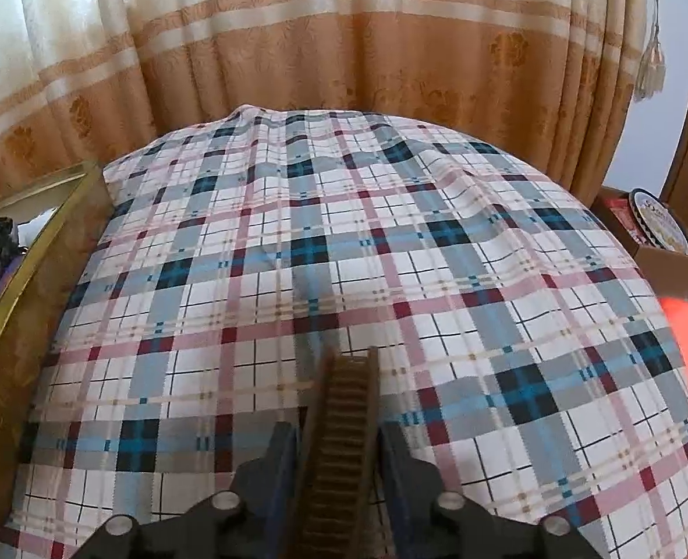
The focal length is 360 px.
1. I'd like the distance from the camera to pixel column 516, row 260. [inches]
7.1
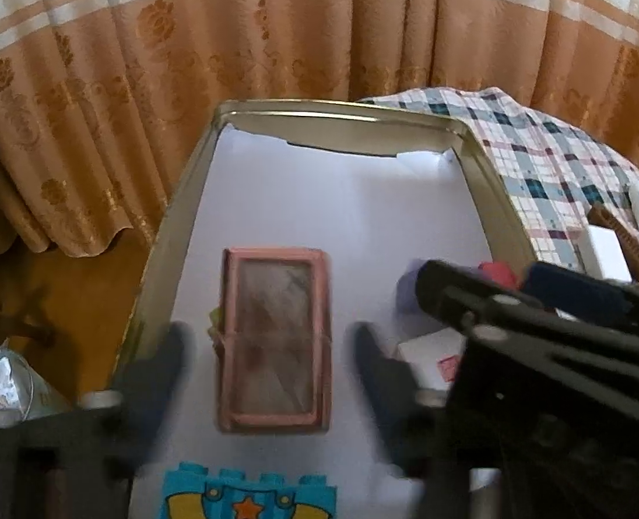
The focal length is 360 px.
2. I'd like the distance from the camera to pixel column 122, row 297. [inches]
33.8
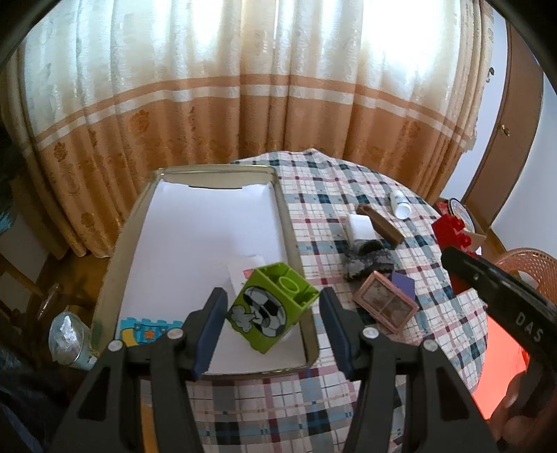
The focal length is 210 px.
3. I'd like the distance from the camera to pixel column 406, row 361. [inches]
2.4
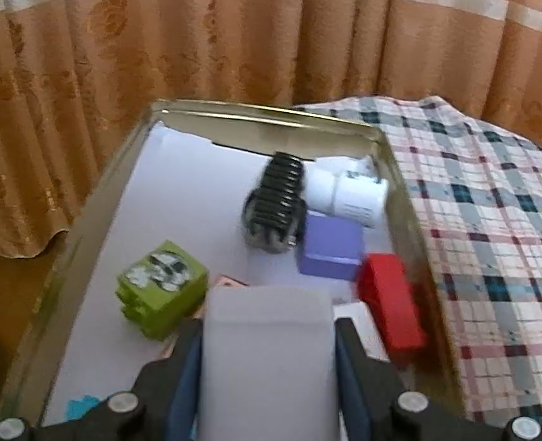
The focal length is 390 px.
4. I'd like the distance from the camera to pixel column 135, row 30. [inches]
23.4
